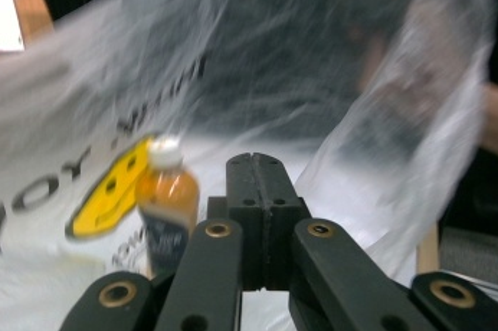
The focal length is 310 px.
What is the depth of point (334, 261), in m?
0.062
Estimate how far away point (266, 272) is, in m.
0.083
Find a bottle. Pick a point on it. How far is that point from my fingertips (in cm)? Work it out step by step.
Where the fingertips would meet: at (248, 180), depth ~ 11.4 cm
Bottle: at (167, 195), depth ~ 27.4 cm
Ahead = object depth - fingertip depth = 27.4 - 11.4 = 16.0 cm
Right of the fingertips ~ -5.7 cm
Down from the fingertips ~ 2.3 cm
Total distance = sqrt(ahead**2 + right**2 + down**2) = sqrt(16.0**2 + (-5.7)**2 + 2.3**2) = 17.1 cm
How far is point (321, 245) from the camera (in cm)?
6.7
